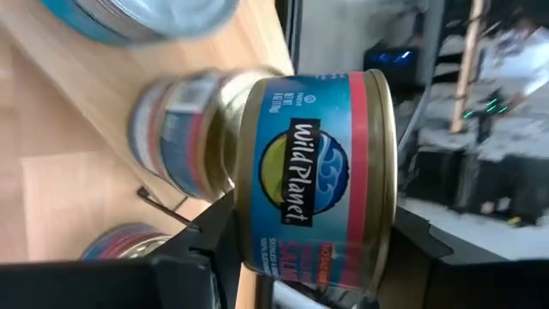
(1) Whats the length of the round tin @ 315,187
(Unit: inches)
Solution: 2.8
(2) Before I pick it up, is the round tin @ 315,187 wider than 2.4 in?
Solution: no
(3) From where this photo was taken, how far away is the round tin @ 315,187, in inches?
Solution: 3.2
